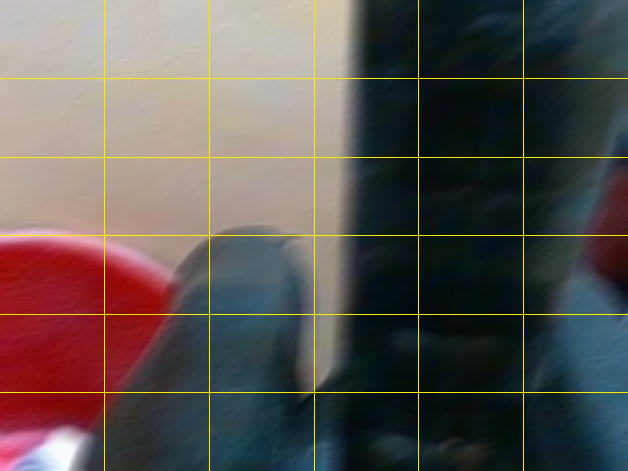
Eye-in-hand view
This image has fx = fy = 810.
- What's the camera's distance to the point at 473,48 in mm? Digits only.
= 54
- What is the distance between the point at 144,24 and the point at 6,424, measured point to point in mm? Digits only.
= 454
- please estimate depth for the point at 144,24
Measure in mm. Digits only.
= 574
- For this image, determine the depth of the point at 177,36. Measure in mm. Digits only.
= 576
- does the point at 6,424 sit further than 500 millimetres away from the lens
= yes
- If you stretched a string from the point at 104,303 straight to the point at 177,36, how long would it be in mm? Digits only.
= 275
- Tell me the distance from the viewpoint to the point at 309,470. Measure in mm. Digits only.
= 69
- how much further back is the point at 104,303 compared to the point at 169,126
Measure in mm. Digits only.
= 106
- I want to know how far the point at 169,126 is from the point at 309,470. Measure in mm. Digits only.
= 581
